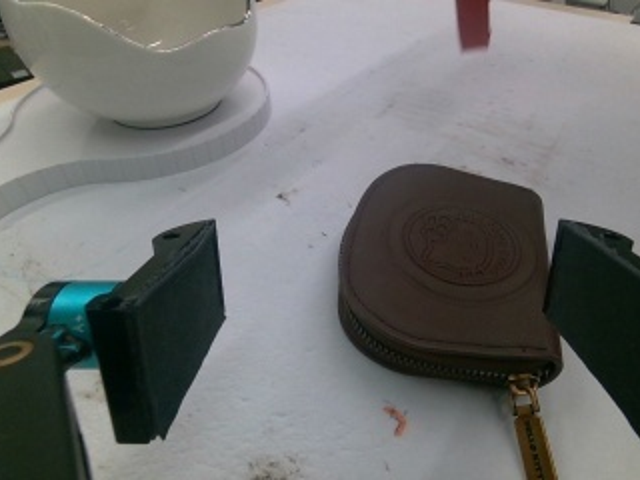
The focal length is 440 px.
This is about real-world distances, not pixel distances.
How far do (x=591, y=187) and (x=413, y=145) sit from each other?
0.368 feet

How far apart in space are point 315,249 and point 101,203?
4.90 inches

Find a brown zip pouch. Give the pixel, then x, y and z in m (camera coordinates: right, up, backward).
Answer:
(457,279), at (0.053, -0.015, -0.164)

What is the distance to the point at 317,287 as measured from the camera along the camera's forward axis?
0.652 ft

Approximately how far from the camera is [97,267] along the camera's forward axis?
21.1 cm

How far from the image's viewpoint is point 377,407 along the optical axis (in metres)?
0.156

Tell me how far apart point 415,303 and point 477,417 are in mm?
46

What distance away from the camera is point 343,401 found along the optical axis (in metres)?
0.158

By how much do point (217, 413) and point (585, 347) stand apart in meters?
0.121

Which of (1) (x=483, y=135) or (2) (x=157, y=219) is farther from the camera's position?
(1) (x=483, y=135)

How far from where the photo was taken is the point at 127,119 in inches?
10.30

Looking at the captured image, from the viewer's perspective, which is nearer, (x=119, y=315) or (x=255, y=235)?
(x=119, y=315)

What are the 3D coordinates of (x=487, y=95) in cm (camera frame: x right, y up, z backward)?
(13.6, 11.8, -34.4)

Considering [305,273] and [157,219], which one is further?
[157,219]

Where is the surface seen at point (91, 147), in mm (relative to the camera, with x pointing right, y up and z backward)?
(-136, 55, -265)

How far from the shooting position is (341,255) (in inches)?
7.04

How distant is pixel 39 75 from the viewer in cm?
24.6

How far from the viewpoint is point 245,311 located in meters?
0.190
